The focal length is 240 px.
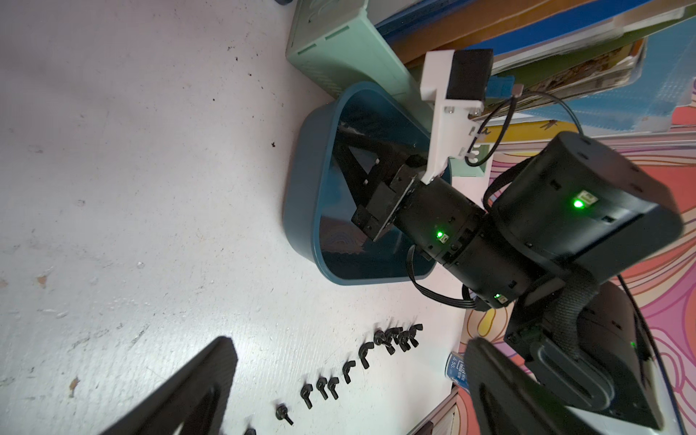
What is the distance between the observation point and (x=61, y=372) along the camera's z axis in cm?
13.7

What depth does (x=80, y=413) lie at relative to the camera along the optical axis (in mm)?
145

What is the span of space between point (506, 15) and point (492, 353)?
0.624ft

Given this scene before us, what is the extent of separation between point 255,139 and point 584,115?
294mm

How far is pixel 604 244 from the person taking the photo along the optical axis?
14.1 centimetres

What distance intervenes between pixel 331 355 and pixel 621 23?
1.291 feet

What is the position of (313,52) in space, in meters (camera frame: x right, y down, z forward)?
(-0.029, -0.121, 0.194)

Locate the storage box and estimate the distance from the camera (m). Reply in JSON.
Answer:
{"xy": [301, 195], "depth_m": 0.198}

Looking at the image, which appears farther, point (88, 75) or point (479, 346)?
point (88, 75)

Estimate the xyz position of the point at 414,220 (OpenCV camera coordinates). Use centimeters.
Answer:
(5.7, 0.5, 21.1)

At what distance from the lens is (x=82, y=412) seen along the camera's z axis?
0.476 feet

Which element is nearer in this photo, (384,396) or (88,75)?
(88,75)

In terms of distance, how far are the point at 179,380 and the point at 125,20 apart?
0.182 meters

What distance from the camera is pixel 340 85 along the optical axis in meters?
0.229

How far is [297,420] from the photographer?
0.273 metres

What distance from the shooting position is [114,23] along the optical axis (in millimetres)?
136

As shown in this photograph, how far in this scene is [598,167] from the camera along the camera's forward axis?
0.435ft

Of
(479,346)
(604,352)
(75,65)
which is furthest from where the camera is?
(604,352)
